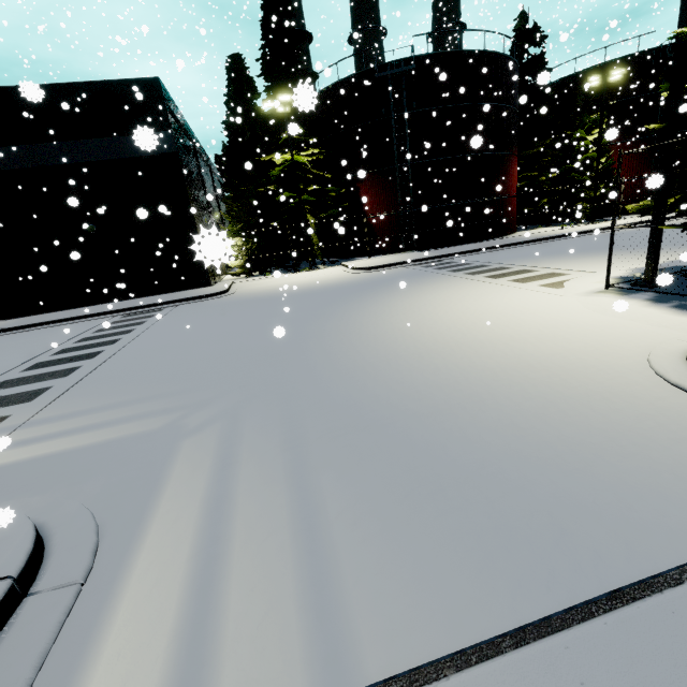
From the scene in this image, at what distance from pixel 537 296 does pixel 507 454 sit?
7.19 meters

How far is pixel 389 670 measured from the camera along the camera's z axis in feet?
6.51

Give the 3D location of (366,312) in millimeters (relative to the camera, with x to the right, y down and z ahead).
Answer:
(691, -916, 10281)

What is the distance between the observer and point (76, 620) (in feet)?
8.26

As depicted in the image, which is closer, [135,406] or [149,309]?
[135,406]

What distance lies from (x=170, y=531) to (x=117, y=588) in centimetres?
54

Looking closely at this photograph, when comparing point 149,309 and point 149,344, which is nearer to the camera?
point 149,344

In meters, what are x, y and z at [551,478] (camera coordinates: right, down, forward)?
(1.92, 1.25, 3.18)

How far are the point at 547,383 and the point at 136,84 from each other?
23232 mm

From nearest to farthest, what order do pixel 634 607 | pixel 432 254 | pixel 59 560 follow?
pixel 634 607
pixel 59 560
pixel 432 254

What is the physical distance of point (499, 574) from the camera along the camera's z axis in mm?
2408

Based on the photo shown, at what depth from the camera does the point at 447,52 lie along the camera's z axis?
22.2 meters

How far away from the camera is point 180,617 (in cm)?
243

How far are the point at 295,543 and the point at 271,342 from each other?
6.16 metres

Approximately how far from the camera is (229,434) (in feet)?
15.5

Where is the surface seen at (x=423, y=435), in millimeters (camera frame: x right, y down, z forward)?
(950, 1091, 4082)

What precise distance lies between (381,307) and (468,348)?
451cm

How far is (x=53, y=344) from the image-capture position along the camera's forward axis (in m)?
9.32

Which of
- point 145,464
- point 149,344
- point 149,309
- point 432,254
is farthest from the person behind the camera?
point 432,254

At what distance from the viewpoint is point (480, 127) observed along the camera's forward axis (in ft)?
36.5

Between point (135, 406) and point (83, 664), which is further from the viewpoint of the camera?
point (135, 406)

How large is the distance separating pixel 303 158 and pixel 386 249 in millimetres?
8739

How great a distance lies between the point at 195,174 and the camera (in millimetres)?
25344
